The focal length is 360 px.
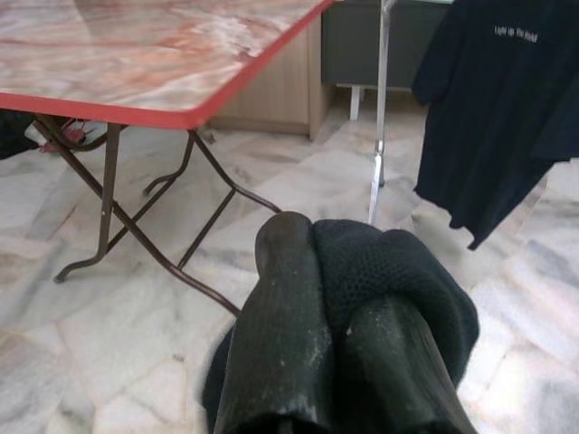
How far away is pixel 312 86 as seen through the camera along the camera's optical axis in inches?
61.10

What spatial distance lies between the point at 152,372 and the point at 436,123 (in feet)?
3.247

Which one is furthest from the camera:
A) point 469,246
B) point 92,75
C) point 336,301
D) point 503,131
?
point 469,246

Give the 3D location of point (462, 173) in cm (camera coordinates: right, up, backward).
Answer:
(46.7, 12.3, -99.6)

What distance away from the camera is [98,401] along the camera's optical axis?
847mm

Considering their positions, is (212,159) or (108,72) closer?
(108,72)

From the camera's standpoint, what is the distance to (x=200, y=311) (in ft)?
3.332

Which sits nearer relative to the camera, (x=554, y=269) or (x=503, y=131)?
(x=503, y=131)

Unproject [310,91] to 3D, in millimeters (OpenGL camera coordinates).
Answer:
(82, 539, -1558)

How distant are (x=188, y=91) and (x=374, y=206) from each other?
78.8 cm

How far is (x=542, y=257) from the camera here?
1102 millimetres

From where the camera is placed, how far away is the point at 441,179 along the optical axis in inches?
43.70

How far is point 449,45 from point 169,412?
1.074 meters

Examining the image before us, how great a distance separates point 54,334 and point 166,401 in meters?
0.402

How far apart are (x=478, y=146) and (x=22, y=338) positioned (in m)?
1.297

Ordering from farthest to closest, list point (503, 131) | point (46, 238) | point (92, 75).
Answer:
point (46, 238) > point (503, 131) > point (92, 75)

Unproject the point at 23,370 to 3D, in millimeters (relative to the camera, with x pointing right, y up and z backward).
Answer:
(-676, -384, -917)

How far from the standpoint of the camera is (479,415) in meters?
0.790

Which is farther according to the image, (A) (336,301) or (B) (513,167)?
(B) (513,167)

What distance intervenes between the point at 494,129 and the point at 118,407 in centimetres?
106.6

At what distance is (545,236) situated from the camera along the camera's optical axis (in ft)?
3.832

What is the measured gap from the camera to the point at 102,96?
1.199 ft

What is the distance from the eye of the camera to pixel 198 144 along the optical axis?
1.109m
